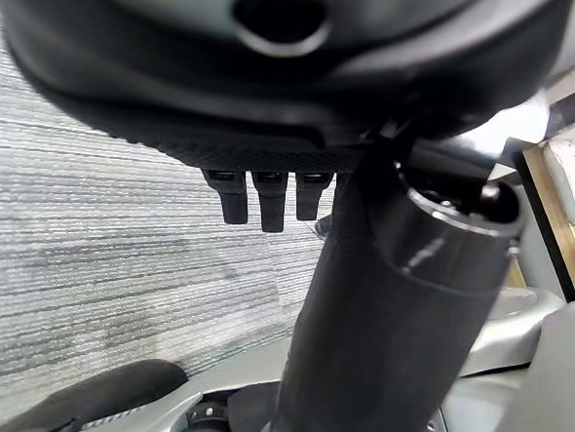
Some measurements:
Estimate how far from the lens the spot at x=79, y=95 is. 2in.
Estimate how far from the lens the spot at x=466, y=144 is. 2in.
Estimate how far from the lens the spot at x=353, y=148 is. 3in.
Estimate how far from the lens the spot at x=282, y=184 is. 5in.
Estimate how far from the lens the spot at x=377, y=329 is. 2in.
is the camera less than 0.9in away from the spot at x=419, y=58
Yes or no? No.
